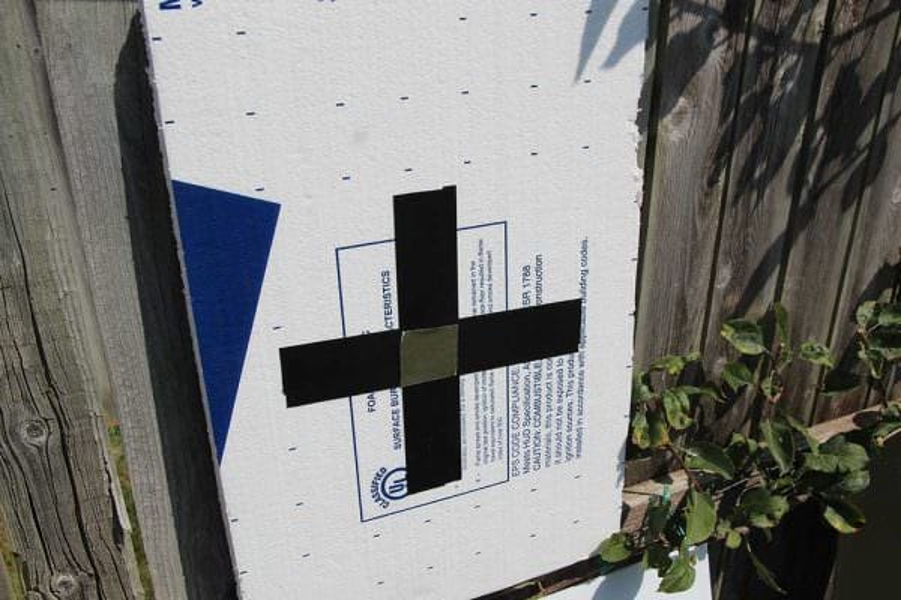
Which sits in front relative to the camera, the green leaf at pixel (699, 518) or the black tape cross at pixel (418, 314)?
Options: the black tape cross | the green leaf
the black tape cross

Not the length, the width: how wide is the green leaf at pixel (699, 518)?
4 centimeters.

